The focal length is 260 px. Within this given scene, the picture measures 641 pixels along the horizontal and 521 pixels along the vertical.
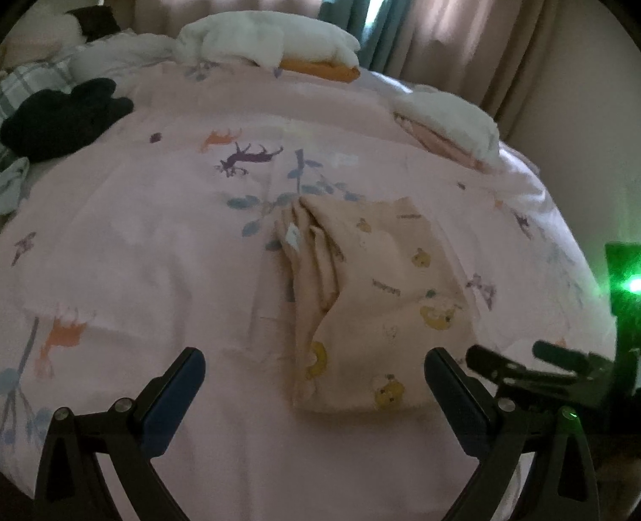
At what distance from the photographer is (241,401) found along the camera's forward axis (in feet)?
0.500

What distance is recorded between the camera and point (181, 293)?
0.193 metres

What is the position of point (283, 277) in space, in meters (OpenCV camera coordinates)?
(-0.033, 0.015, 0.228)

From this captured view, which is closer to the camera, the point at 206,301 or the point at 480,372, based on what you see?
the point at 480,372

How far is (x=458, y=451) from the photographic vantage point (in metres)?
0.147

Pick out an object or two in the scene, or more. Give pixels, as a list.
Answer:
- dark garment (59, 119)

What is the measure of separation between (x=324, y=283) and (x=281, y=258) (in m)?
0.074

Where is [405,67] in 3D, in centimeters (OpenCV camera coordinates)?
(44.4, -100.3, 102.6)

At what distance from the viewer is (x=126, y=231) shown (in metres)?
0.217

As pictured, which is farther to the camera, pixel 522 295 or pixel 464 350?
pixel 522 295

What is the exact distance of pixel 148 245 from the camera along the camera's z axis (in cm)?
21.4

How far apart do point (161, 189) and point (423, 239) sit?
31.2cm

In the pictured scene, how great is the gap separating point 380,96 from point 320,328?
0.636m

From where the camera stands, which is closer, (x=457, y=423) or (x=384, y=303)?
(x=457, y=423)

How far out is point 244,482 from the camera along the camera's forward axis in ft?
0.379

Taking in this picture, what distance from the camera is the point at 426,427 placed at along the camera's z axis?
162 mm

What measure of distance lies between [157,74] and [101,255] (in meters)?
0.611

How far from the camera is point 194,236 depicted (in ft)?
0.770
